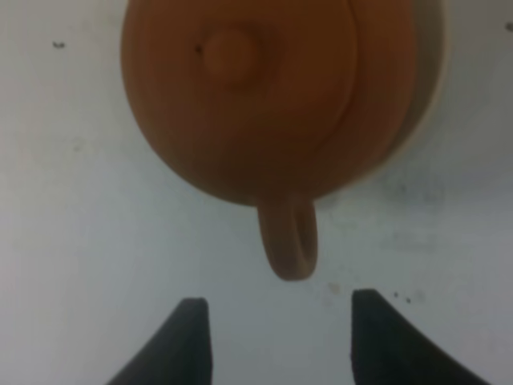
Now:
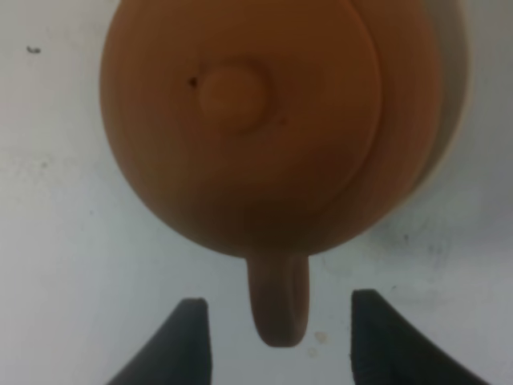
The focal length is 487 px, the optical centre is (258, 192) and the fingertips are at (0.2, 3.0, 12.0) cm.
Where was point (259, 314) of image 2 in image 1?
[270, 251]
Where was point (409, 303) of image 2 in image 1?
[409, 249]
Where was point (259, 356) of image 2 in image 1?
[275, 298]
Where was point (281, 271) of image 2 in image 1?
[288, 213]
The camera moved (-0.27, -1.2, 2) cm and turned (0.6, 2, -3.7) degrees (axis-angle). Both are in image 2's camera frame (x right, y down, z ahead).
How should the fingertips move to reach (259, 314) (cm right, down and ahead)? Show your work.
In image 1: (270, 251)
Lens distortion: small
Without the rotation = (270, 251) rotated by (-0.6, -2, 3.7) degrees = (249, 256)
Disparity in y = 256 - 314 = -58 px
Pixels from centre = 256 - 192 = 64 px
Depth = (focal length * move down - pixels from centre * move ahead) / disparity = (487 * (-1.2) - 64 * 2) / (-58) = (-584.4 - 128) / (-58) = -712.4 / (-58) = 12.3 cm
Right of the camera = (x - centre x) * depth / focal length = (259 - 258) * 12.3 / 487 = 0.0 cm
Down from the camera = (y - centre y) * depth / focal length = (314 - 192) * 12.3 / 487 = 3.1 cm
Offset = (right, down, depth) - fingertips = (0.0, 3.1, 12.3) - (0.2, 3.0, 12.0) = (-0.2, 0.1, 0.3) cm
If I closed now, would that point be between the fingertips? yes
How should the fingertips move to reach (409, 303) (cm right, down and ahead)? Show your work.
In image 1: (409, 249)
Lens distortion: small
Without the rotation = (409, 249) rotated by (-0.6, -2, 3.7) degrees = (387, 263)
Disparity in y = 263 - 303 = -40 px
Pixels from centre = 263 - 192 = 71 px
Depth = (focal length * move down - pixels from centre * move ahead) / disparity = (487 * (-1.2) - 71 * 2) / (-40) = (-584.4 - 142) / (-40) = -726.4 / (-40) = 18.2 cm
Right of the camera = (x - centre x) * depth / focal length = (409 - 258) * 18.2 / 487 = 5.6 cm
Down from the camera = (y - centre y) * depth / focal length = (303 - 192) * 18.2 / 487 = 4.1 cm
Offset = (right, down, depth) - fingertips = (5.6, 4.1, 18.2) - (0.2, 3.0, 12.0) = (5.4, 1.1, 6.2) cm
If I closed now, would that point be between the fingertips? no
